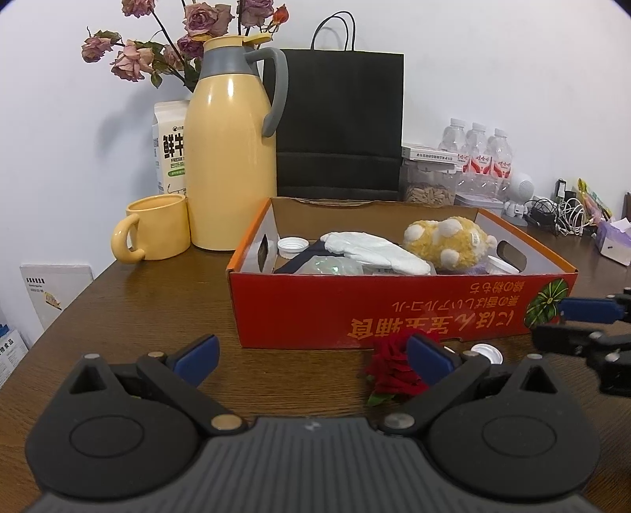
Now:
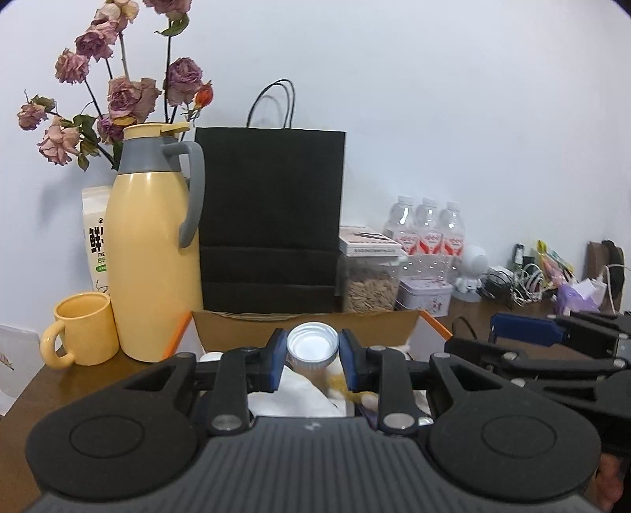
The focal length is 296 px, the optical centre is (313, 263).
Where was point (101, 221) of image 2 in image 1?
[175, 129]
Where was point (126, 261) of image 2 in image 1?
[210, 151]
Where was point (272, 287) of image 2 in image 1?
[339, 190]
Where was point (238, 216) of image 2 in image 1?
[308, 125]
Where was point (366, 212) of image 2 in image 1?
[422, 134]
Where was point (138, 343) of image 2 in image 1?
[213, 234]
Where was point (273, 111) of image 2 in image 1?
[333, 41]
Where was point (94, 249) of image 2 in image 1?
[167, 155]
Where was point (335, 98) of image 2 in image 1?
[389, 30]
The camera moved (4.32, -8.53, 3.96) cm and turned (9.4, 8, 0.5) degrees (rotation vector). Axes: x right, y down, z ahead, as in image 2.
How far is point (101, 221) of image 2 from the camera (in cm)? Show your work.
In image 1: (175, 129)
Lens distortion: too large to triangulate
Depth by eye ≈ 36.9 cm
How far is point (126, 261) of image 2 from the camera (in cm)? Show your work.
In image 1: (210, 151)
Lens distortion: too large to triangulate
Depth by eye ≈ 30.9 cm
